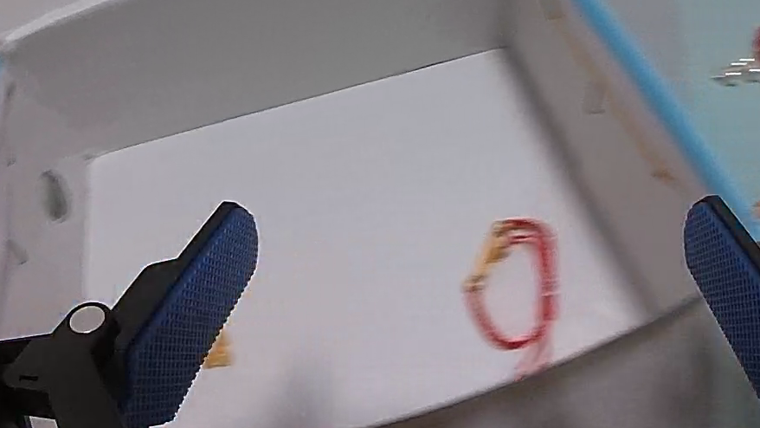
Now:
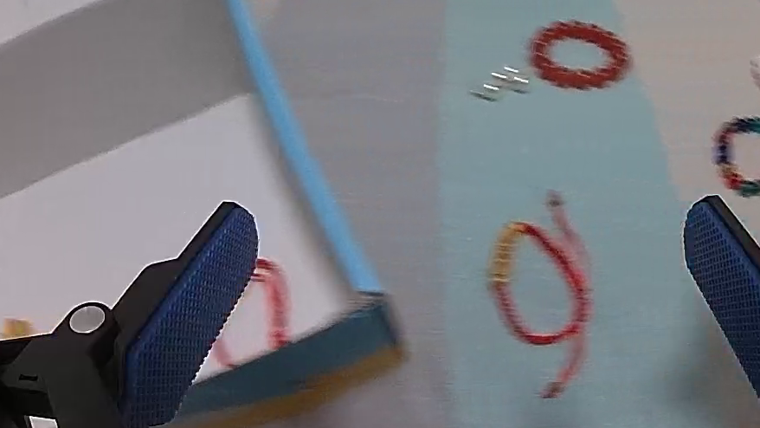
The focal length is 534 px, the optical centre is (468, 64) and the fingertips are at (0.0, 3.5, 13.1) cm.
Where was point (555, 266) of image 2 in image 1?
out of view
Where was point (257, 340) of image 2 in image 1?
[523, 305]
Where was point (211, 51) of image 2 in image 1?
[468, 2]
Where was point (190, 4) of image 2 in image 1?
out of view
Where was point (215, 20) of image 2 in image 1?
out of view
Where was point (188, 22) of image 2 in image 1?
out of view
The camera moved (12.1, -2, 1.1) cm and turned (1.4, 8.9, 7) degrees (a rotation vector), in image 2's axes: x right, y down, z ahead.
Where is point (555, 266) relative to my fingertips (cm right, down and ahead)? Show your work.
Match in image 1: out of view, so can't triangulate
Depth ≈ 28.6 cm
Right of the camera ≈ 5.0 cm
Down from the camera ≈ 11.5 cm
Offset = (right, down, depth) − fingertips = (5.0, 11.5, 28.6) − (0.0, 3.5, 13.1) = (5.0, 8.0, 15.5) cm
Would the fingertips close on that exact spot? no
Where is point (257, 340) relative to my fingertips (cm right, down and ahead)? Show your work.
Match in image 1: (523, 305)
Lens distortion: too large to triangulate
Depth ≈ 24.9 cm
Right of the camera ≈ -11.6 cm
Down from the camera ≈ 15.1 cm
Offset = (right, down, depth) − fingertips = (-11.6, 15.1, 24.9) − (0.0, 3.5, 13.1) = (-11.6, 11.6, 11.8) cm
Would the fingertips close on that exact spot? no
